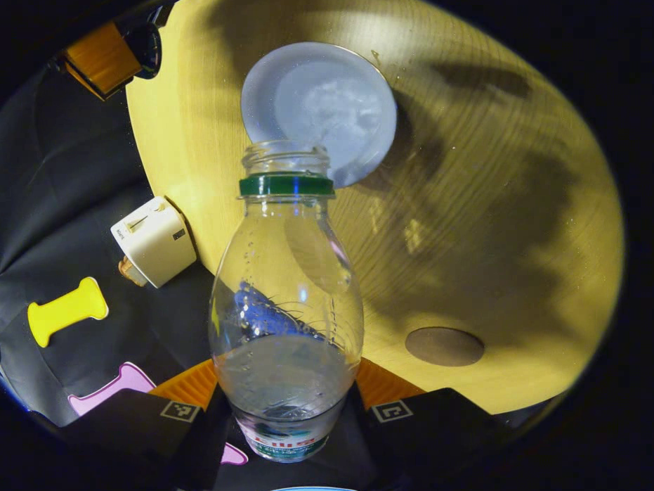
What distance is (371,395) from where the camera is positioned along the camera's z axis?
7.4 centimetres

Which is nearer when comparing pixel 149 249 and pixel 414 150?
pixel 414 150

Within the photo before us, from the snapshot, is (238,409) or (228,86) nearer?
(238,409)

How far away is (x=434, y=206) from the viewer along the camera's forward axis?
0.464 feet

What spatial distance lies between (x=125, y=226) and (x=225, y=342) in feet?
1.430

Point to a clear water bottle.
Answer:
[284,303]

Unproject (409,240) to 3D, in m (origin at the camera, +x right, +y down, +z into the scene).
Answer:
(0.066, -0.005, 0.171)

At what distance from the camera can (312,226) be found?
77 millimetres

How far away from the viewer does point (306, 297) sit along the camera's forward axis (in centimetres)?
7.0

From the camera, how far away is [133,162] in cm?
43.2

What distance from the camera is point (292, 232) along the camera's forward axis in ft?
0.240

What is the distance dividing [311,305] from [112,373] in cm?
53.2

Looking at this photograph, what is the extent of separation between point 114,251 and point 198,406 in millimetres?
637

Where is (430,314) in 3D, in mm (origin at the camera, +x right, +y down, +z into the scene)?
(109, 76, 204)

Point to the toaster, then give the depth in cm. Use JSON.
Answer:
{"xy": [154, 242], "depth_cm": 34.9}

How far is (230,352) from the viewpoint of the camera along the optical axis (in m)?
0.068

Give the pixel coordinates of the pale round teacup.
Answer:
(323, 99)

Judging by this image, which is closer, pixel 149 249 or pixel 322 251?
pixel 322 251

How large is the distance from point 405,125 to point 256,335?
14.6 centimetres

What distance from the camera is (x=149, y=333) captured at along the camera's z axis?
328 mm

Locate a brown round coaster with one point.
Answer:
(444, 346)
